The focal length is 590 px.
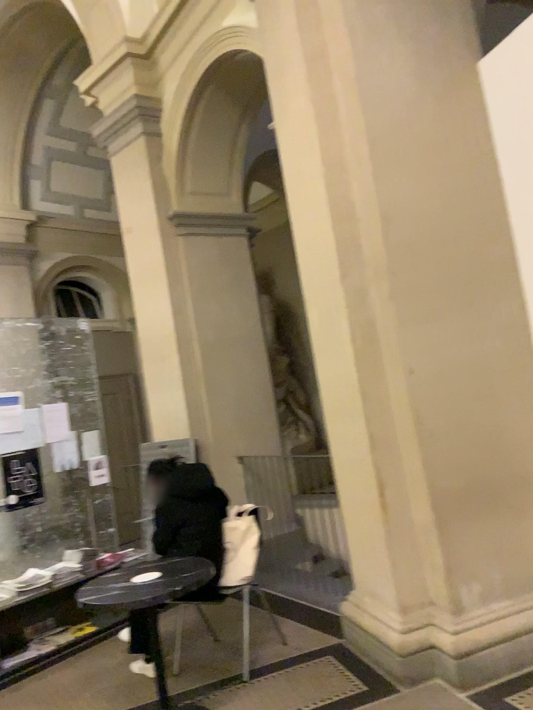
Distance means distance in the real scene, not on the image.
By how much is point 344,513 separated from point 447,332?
4.01 ft

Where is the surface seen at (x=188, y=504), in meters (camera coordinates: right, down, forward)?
(-0.44, 0.91, 3.41)

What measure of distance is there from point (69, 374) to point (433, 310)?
10.0 ft

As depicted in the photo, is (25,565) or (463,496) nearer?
(463,496)

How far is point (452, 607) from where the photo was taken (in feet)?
9.36

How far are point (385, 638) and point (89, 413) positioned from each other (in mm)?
2966

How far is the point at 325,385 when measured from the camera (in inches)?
135

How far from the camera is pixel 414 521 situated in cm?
296

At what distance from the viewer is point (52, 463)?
4586 mm

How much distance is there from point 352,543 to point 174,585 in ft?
3.96

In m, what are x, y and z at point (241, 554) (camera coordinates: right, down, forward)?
(-0.14, 1.23, 3.49)

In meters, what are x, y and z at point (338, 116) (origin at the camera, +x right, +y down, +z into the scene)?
(0.39, -1.23, 3.15)

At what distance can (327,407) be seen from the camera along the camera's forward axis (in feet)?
11.3

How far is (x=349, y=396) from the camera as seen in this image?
3.17 m

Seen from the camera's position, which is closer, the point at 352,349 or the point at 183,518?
the point at 352,349

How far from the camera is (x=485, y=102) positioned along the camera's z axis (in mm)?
3262

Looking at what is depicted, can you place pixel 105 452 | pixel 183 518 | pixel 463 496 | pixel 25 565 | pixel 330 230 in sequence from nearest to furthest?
pixel 463 496 → pixel 330 230 → pixel 183 518 → pixel 25 565 → pixel 105 452

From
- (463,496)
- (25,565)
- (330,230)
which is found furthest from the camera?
(25,565)

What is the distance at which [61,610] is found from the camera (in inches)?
167

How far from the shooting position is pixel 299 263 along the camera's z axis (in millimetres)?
3527

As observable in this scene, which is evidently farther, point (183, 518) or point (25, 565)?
point (25, 565)

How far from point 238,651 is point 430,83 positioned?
3.39 metres

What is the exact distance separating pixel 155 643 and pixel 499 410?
219 cm
